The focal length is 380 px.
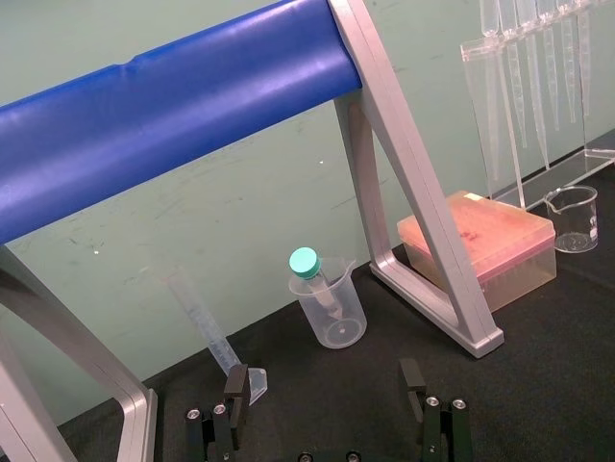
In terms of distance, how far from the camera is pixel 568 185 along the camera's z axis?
330mm

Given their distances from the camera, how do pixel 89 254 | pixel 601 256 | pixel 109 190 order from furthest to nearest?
1. pixel 89 254
2. pixel 601 256
3. pixel 109 190

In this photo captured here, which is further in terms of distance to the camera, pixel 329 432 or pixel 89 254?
pixel 89 254

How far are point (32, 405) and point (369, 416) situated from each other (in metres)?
0.225

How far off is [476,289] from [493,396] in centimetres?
6.9

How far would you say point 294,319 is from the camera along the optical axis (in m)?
0.413

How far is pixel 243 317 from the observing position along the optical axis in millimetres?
754

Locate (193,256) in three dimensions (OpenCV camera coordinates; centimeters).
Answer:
(-21.0, 4.5, 68.3)

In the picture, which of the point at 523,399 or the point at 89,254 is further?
the point at 89,254

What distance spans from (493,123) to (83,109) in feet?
0.929

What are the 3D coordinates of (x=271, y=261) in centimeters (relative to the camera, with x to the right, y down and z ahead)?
(-7.5, 5.7, 72.4)

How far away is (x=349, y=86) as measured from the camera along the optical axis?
0.817 ft

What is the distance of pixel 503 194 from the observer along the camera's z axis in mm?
328

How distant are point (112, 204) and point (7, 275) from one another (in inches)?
13.94

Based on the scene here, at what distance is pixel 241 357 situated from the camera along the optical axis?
387 millimetres

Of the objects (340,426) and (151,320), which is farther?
(151,320)

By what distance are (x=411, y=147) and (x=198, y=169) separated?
459 mm

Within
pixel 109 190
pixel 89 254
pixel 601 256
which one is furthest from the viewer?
pixel 89 254

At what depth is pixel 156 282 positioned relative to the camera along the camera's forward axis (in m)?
0.684

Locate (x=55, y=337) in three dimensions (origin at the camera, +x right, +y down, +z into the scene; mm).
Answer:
(-216, 90, 319)

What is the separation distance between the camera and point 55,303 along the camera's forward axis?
311 millimetres

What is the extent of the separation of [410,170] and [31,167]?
0.232 metres

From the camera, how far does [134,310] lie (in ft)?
2.275
